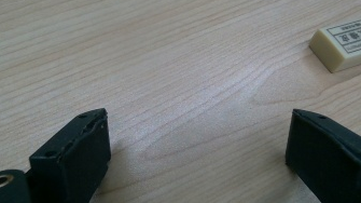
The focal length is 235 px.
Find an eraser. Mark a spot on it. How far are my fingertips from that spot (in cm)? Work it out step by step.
Where the fingertips would meet: pixel (195, 124), depth ≈ 11.4 cm
Eraser: pixel (352, 43), depth ≈ 11.8 cm
Ahead = object depth − fingertip depth = 11.8 − 11.4 = 0.4 cm
Right of the fingertips ≈ 8.0 cm
Down from the fingertips ≈ -4.1 cm
Straight-line distance = √(ahead² + right² + down²) = √(0.4² + 8.0² + (-4.1)²) = 9.0 cm
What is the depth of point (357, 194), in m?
0.062
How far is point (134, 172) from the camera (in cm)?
10.1
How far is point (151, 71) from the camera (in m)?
0.126
